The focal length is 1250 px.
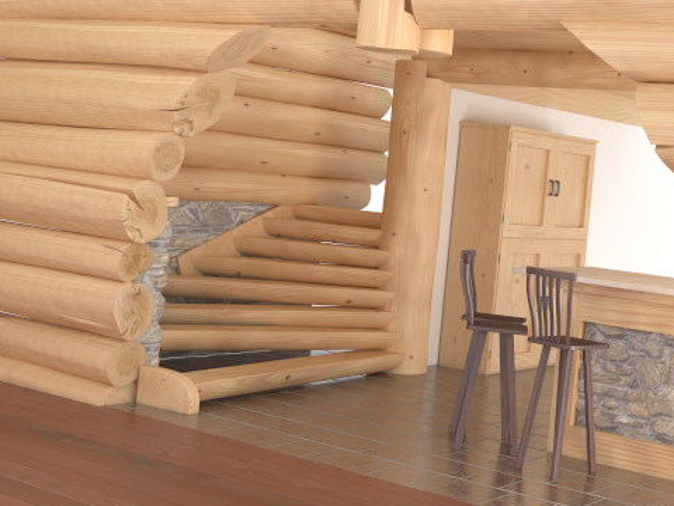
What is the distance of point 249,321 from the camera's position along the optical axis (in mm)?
10826

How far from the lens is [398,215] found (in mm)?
11559

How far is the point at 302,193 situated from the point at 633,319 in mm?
4729

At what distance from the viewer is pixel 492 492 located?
294 inches

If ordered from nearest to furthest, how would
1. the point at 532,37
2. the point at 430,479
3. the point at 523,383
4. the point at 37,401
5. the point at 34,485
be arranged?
the point at 34,485
the point at 430,479
the point at 37,401
the point at 532,37
the point at 523,383

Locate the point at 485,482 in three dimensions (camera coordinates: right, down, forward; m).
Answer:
(0.91, 1.41, 7.71)

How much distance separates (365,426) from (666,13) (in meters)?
3.97

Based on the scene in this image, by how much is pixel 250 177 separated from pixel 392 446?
3992 millimetres

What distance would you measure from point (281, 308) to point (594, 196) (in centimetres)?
510

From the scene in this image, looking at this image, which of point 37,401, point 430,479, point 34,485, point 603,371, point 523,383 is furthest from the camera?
point 523,383

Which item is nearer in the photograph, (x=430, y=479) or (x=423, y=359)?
(x=430, y=479)

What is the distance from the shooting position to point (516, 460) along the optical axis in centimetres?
816

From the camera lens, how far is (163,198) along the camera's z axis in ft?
30.4

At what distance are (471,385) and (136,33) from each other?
3445 millimetres

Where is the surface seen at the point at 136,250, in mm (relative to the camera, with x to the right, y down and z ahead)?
(-1431, -22, 9170)

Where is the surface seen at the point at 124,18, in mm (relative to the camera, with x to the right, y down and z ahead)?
(-1550, -1714, 9215)

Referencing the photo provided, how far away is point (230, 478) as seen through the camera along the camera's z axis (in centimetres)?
736

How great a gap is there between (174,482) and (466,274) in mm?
2476

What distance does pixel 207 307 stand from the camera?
35.2ft

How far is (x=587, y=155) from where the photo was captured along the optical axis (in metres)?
13.1

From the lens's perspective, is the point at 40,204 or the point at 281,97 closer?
the point at 40,204

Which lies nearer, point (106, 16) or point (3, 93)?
point (106, 16)

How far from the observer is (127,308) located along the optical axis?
9083 mm
